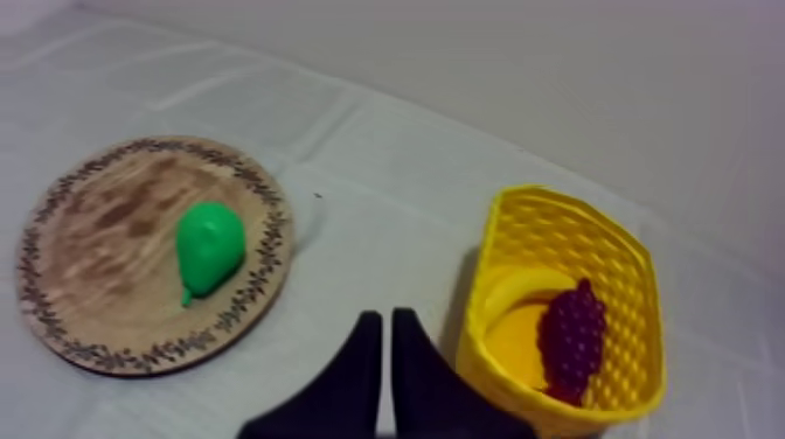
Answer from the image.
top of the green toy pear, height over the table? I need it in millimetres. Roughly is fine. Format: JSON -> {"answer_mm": 56}
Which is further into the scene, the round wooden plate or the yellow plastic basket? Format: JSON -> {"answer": "yellow plastic basket"}
